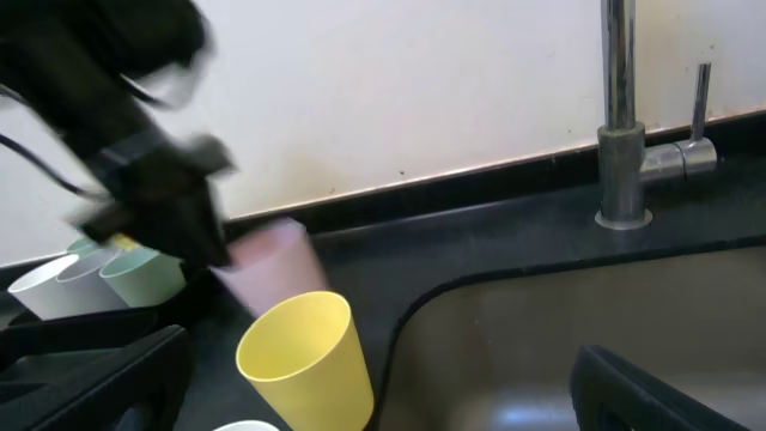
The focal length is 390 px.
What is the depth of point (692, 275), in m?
0.321
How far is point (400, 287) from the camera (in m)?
0.398
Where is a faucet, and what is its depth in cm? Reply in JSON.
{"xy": [634, 165], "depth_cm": 35.6}
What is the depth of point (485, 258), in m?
0.401
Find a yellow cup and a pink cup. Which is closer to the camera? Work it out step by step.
Yellow cup: at (280, 351), depth ≈ 27.3 cm
Pink cup: at (275, 273), depth ≈ 32.0 cm
Depths: 27.3 < 32.0
Closer to the camera: yellow cup
